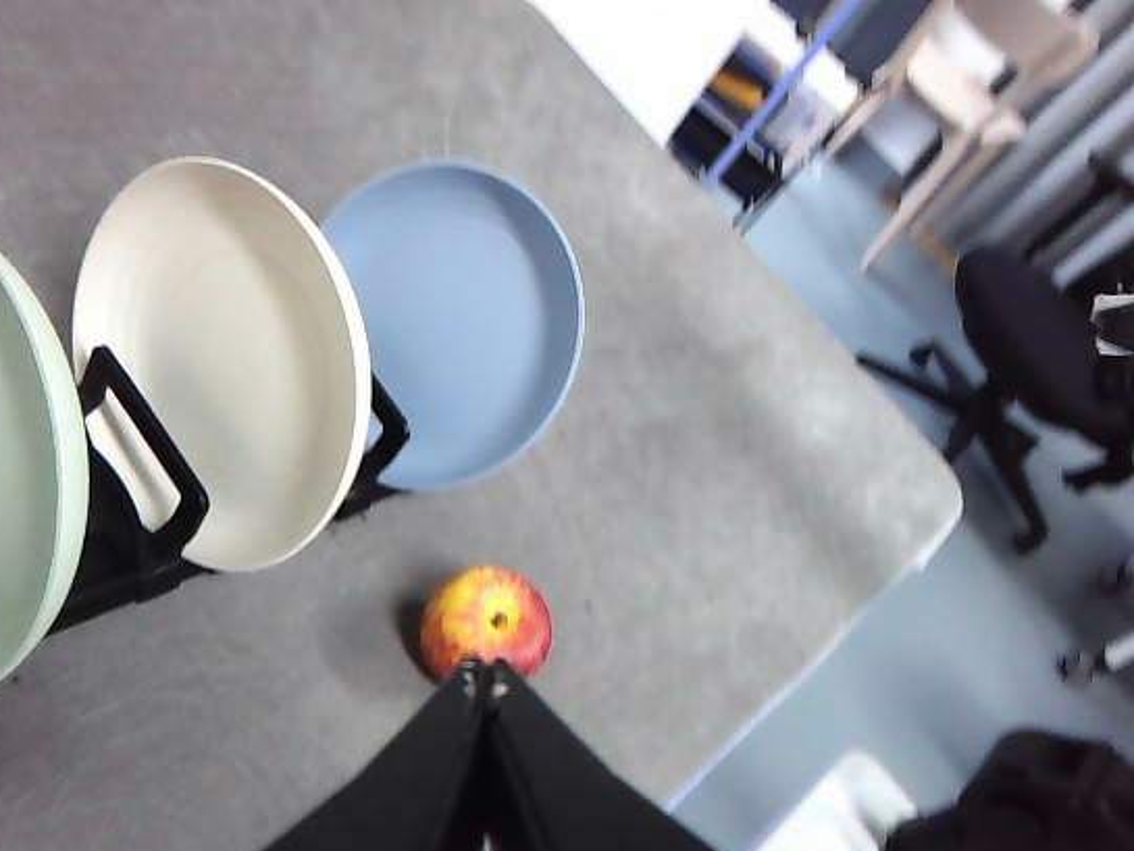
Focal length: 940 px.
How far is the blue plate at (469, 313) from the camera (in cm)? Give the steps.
Physical size: about 18.3 cm
Opposite edges: (449, 162), (463, 480)
Apparent size = sqrt((463 - 449)^2 + (480 - 162)^2) = 318 px
Distance from the camera = focal length * physical size / apparent size = 940 * 18.3 / 318 = 54.1 cm
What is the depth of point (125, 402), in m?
0.458
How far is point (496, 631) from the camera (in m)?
0.510
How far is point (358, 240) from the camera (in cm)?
57.8
